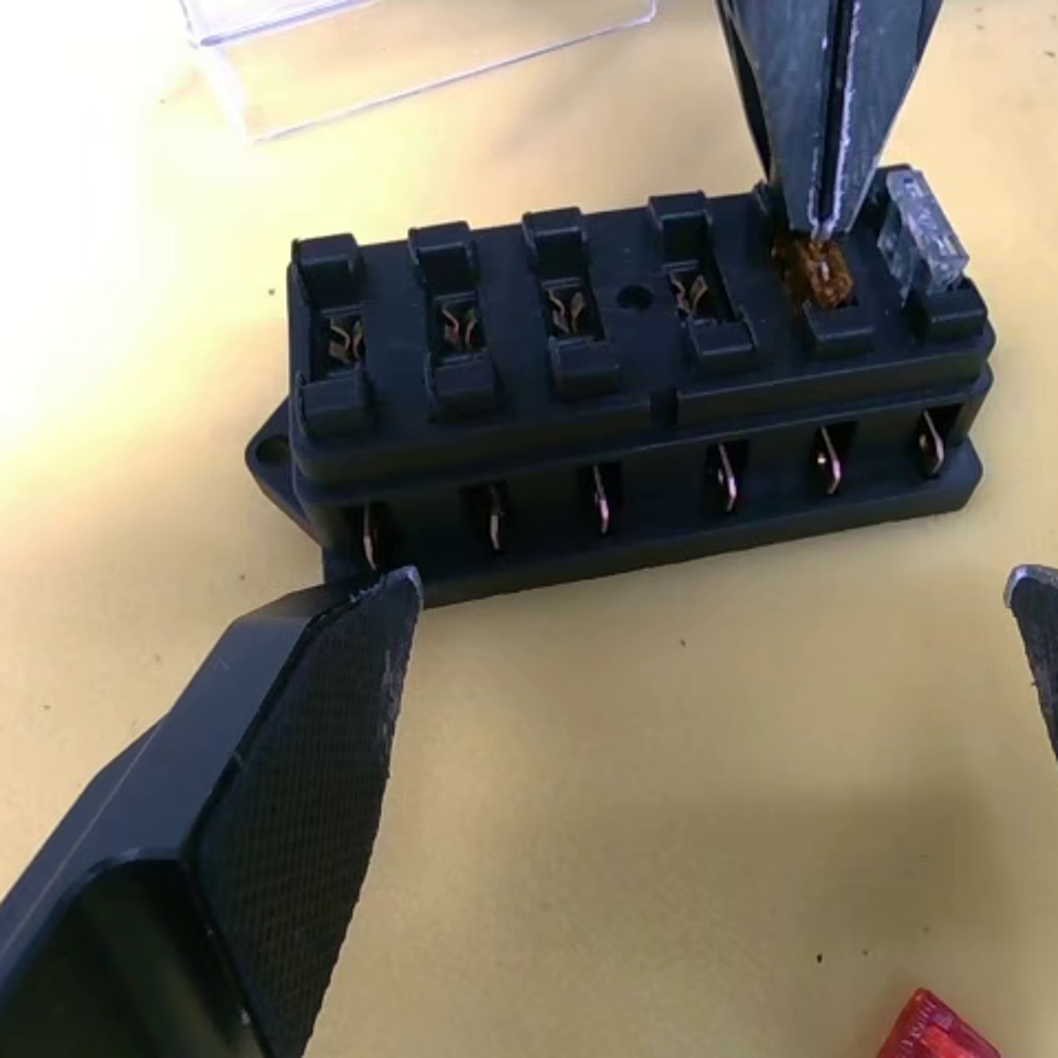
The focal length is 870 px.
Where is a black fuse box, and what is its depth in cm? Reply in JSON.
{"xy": [567, 395], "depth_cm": 11.7}
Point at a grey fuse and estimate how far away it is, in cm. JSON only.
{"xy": [924, 254], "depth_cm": 12.0}
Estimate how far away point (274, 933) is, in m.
0.065
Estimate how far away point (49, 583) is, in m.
0.133
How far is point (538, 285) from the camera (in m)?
0.126
